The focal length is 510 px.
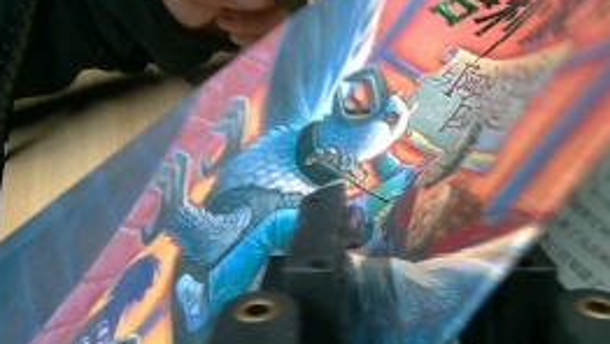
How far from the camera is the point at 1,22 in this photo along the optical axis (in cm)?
31.3

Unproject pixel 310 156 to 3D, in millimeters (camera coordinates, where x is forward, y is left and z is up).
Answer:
(155, -2, 5)

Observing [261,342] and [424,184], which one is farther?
[424,184]

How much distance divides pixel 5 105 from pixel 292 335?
33.3cm

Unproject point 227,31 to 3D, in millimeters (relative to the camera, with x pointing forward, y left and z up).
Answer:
(280, 41, 76)

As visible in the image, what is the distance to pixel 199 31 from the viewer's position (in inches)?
11.08

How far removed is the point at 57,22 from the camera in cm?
31.0

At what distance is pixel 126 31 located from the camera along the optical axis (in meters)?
0.294

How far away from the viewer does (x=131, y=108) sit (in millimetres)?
355

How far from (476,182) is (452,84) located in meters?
0.041

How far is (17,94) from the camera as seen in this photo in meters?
0.345

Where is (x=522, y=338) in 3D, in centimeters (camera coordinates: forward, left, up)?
(7.7, -3.5, -2.7)

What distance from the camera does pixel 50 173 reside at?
337 mm

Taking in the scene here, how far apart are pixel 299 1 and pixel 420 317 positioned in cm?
16.7

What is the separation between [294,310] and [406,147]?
68mm

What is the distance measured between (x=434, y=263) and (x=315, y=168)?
0.067 metres

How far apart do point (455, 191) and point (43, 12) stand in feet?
0.953

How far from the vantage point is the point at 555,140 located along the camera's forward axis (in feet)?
0.278

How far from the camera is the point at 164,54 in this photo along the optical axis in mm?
299
